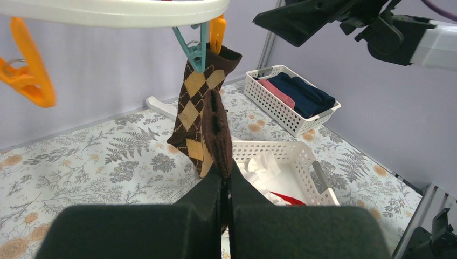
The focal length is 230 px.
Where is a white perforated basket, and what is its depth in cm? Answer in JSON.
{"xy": [292, 183], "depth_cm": 61.2}
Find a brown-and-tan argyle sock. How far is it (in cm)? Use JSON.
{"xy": [186, 140], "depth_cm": 38.4}
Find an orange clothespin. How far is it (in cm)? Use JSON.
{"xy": [27, 78], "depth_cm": 14.5}
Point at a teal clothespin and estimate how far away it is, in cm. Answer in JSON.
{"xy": [194, 51], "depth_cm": 25.1}
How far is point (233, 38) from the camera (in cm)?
82.5
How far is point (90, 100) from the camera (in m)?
0.605
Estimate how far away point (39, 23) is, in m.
0.443
